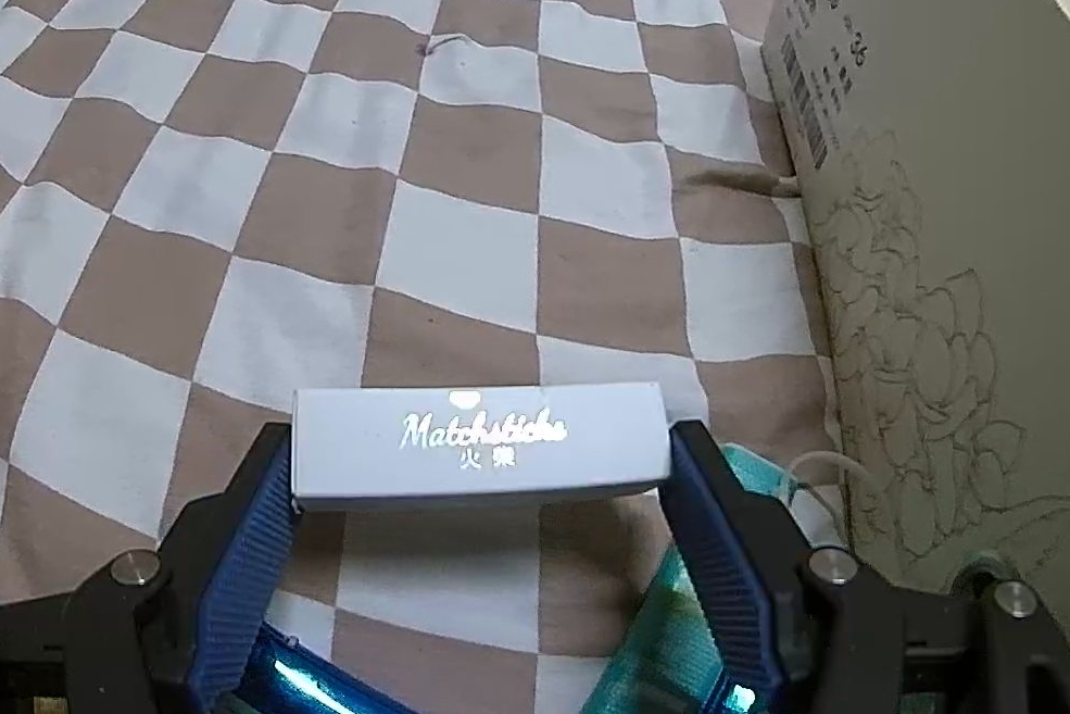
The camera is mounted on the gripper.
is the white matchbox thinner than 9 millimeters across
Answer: No.
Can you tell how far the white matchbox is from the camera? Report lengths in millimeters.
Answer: About 102 millimeters.
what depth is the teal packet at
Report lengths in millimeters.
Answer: About 106 millimeters.
